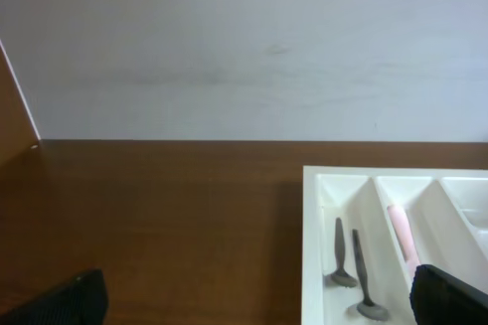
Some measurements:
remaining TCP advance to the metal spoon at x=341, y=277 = 18.5 centimeters
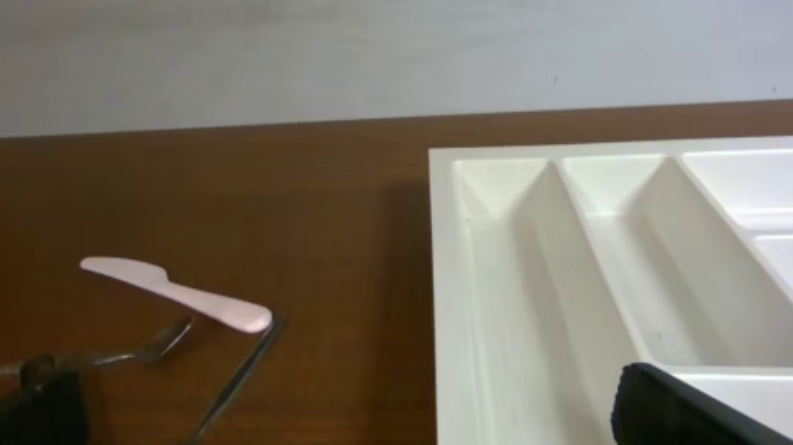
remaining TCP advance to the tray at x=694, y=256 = 22.8 centimeters
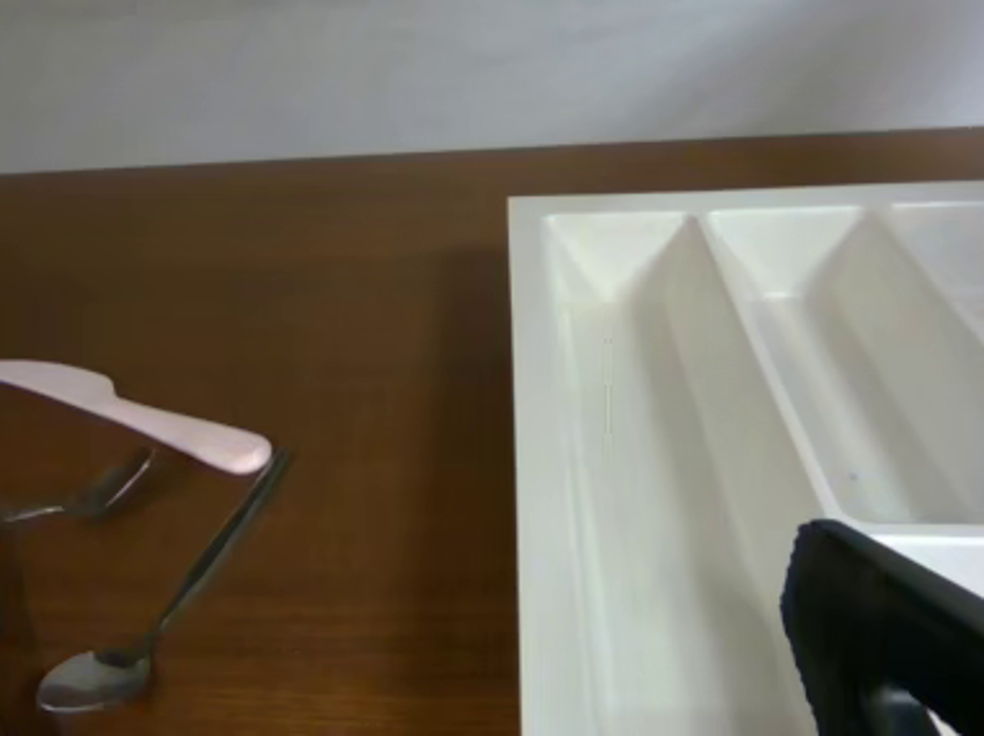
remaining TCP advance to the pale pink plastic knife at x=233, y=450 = 21.7 centimeters
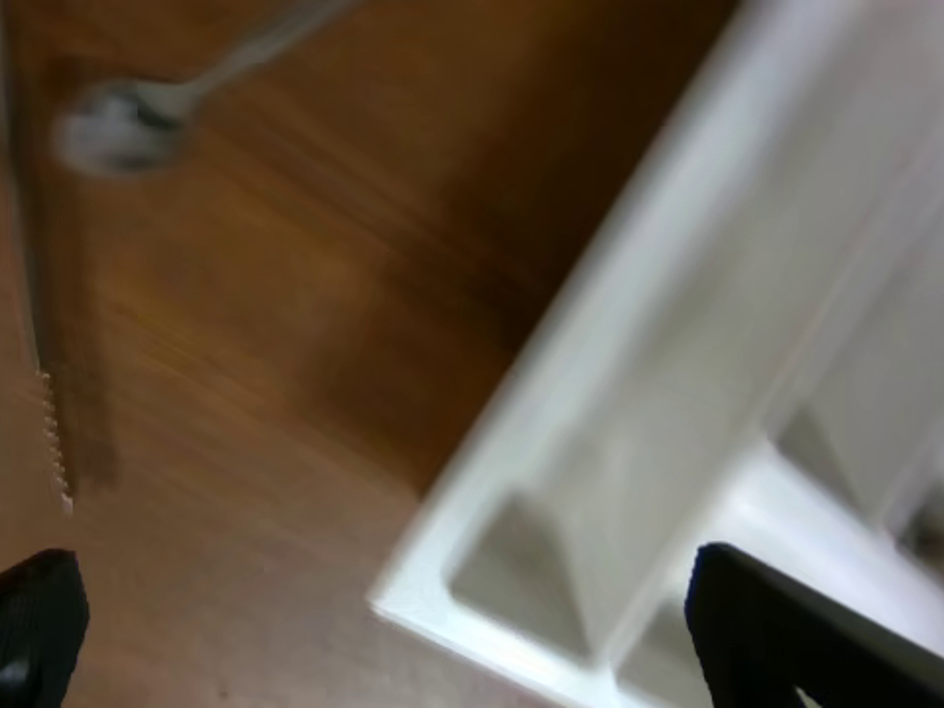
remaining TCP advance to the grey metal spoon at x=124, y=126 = 13.4 centimeters
